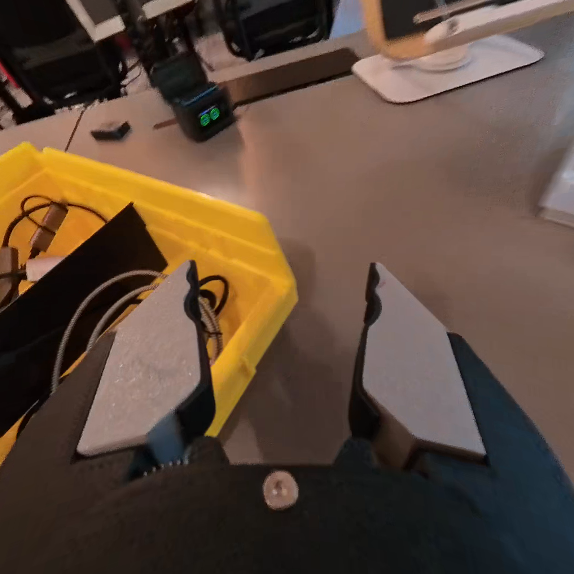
- Of the two, the yellow bin @ x=237, y=226 and the grey desk @ x=406, y=210, which one is farther back?
- the grey desk
- depth from camera for the point at x=20, y=213
I need it in inches.
- about 10.8in
- camera to the black flat panel @ x=50, y=308 longer than camera to the point at x=437, y=417?
- yep
